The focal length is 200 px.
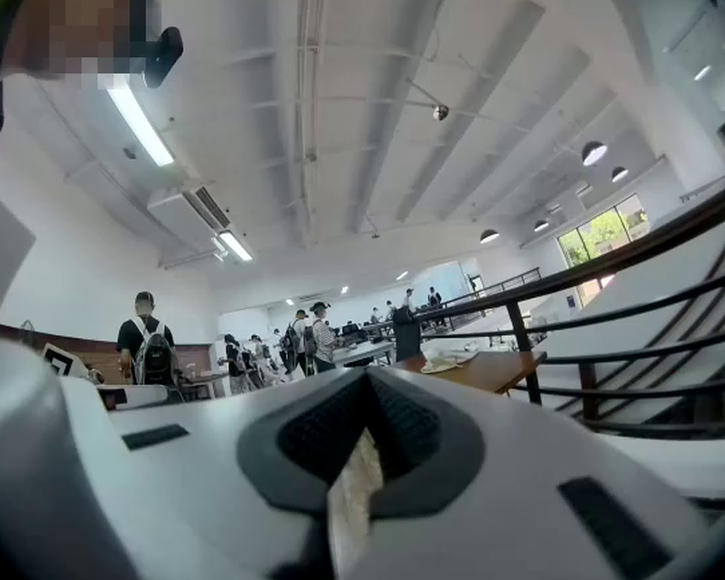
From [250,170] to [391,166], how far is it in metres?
2.385

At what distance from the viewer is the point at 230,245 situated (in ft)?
9.622

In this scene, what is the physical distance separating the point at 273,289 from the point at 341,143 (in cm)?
359.2

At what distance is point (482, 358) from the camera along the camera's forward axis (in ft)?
3.009

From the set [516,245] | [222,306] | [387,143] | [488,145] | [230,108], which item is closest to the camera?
[230,108]

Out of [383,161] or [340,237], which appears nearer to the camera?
[383,161]

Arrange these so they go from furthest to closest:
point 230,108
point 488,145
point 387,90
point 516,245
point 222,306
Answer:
point 516,245 > point 222,306 > point 488,145 > point 387,90 > point 230,108

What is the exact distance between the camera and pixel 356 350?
2.750m

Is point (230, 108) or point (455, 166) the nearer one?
point (230, 108)

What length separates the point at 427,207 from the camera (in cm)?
494.7

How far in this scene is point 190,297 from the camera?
11.760 ft

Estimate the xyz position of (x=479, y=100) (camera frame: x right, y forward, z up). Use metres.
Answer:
(1.742, 1.967, 2.760)

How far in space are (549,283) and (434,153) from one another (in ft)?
11.894

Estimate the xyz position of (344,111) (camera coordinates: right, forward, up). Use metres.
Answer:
(-0.241, 1.966, 2.223)

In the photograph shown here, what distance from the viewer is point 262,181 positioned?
8.628ft

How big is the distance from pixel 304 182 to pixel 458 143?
2.714 metres

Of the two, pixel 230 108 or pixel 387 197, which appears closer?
pixel 230 108

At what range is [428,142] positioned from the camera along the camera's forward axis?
2.860 m

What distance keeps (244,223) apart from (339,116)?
259.2 centimetres

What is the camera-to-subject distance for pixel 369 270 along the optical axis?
5.147m

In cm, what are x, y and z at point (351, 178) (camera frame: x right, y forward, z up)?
(-21.2, 327.4, 199.0)

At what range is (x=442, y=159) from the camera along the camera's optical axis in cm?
319.8

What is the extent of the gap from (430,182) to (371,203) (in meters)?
1.371
